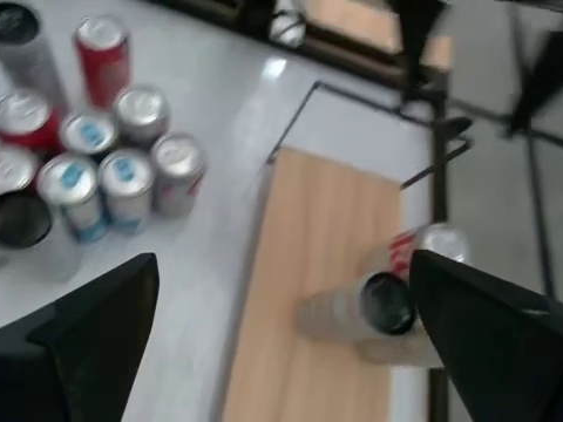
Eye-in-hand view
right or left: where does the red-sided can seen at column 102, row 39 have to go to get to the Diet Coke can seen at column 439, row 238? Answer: Right.
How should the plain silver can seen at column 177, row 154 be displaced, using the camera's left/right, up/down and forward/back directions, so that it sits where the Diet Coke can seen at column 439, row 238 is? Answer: Right: 28.5 cm, then down: 9.2 cm, then back: 0.1 cm.
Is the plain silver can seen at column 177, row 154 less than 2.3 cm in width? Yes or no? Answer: No.
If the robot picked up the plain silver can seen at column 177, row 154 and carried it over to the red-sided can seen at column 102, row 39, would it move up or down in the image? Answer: Up.
